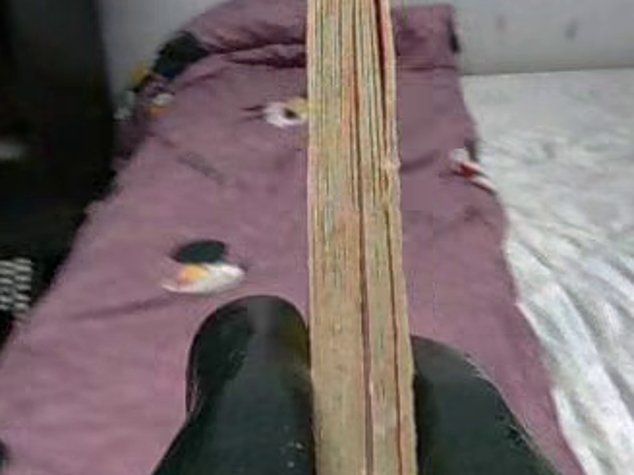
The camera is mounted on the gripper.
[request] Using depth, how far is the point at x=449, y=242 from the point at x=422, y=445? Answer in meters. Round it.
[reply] about 0.69 meters
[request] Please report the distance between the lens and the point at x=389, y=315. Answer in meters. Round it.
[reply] about 0.08 meters
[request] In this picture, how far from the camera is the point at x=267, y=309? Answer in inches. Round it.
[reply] about 4 inches
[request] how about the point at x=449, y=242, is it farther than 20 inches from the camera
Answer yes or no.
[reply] yes
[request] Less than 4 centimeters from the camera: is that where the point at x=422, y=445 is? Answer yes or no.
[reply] no
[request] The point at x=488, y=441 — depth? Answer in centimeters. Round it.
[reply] about 7 centimeters
